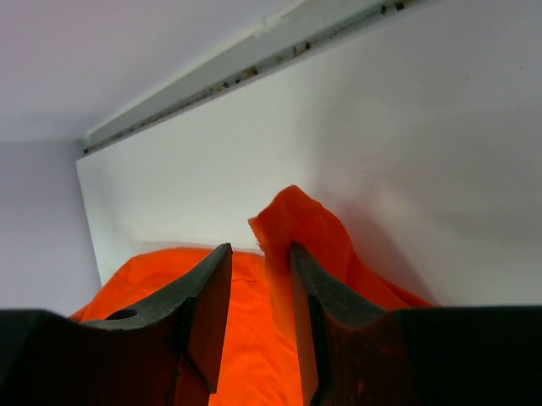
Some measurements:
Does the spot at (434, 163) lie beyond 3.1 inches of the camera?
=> Yes.
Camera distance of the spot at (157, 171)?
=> Roughly 15.5 inches.
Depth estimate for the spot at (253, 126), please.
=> About 9.8 inches.
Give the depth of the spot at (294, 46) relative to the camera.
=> About 8.5 inches from the camera.
